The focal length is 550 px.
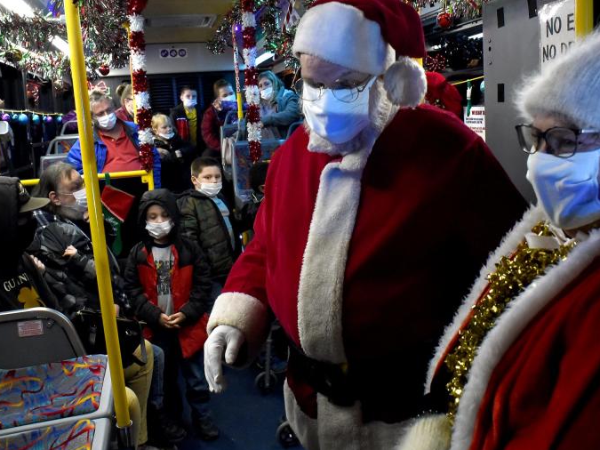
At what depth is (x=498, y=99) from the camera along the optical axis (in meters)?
1.74

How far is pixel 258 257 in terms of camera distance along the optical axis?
1.77 meters

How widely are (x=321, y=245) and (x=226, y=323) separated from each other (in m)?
0.41

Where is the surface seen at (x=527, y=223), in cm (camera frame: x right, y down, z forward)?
(47, 0, 111)

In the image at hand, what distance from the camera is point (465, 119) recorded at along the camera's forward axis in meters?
4.53

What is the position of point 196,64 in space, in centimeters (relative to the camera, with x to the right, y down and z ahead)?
(-217, -340, 1149)

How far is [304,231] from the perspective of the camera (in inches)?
58.6

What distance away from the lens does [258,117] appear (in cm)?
522

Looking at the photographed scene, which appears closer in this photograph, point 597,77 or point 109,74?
point 597,77

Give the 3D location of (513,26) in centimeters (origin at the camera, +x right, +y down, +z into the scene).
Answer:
(65, -61, 160)

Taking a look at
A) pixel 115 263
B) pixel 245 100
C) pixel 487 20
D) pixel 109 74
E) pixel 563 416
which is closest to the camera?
pixel 563 416

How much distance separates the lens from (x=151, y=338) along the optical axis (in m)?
3.34

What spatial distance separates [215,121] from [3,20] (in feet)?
11.7

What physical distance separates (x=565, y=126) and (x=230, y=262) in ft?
9.13

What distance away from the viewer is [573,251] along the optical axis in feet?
2.83

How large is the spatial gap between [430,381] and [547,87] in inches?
25.2

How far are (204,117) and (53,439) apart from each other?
517 cm

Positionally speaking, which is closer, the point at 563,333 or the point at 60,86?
the point at 563,333

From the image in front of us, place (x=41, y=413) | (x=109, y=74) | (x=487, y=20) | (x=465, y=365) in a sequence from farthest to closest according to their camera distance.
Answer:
(x=109, y=74), (x=41, y=413), (x=487, y=20), (x=465, y=365)

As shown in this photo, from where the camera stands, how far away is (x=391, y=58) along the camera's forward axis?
1489mm

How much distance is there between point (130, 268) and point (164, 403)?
31.6 inches

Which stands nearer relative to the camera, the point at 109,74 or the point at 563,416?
the point at 563,416

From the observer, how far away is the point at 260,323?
1.67 m
